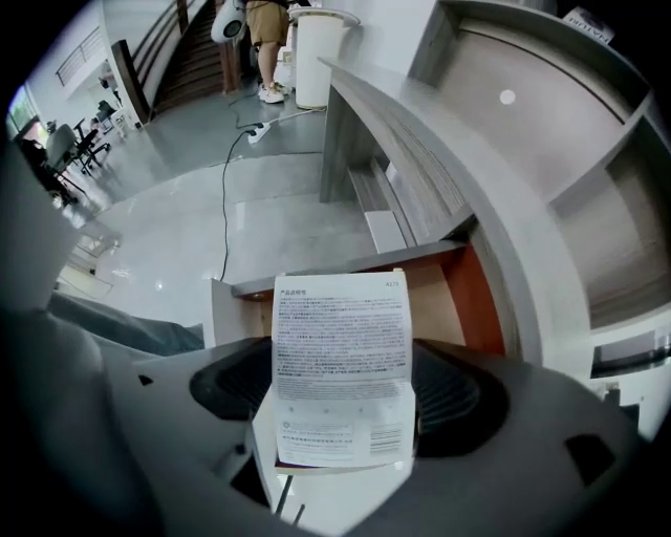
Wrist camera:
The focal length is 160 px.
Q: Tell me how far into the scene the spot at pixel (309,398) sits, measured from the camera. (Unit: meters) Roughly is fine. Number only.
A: 0.07
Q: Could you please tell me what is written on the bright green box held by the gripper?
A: The box is actually white, with small printed text.
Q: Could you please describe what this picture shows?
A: A wide-angle view from a gripper shows a white box covered in printed text held over an open compartment, with grey shelving, a shiny floor and a person standing in the background.
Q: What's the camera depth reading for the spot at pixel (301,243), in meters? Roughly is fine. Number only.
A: 0.85
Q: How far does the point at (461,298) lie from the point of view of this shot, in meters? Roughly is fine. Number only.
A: 0.16
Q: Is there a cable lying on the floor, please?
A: Yes, there is.
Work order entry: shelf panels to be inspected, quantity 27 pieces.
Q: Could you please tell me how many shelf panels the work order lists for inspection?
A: The work order lists 27 pieces for inspection.
